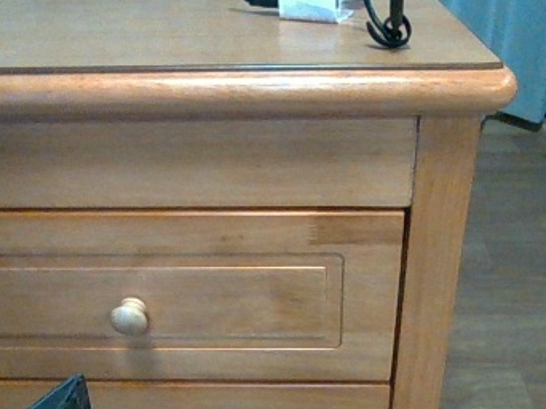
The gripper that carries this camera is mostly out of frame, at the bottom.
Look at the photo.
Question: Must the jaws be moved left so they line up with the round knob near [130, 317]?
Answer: yes

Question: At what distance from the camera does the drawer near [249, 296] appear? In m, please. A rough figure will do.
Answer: ~0.44 metres

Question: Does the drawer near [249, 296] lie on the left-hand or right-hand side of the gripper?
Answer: left

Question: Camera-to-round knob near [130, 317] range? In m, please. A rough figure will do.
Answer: ~0.43 metres

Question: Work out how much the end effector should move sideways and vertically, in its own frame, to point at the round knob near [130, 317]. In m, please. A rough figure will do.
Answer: 0.12 metres to the left, 0.18 metres down

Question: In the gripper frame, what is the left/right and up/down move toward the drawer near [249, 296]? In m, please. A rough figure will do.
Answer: 0.04 metres to the left, 0.18 metres down

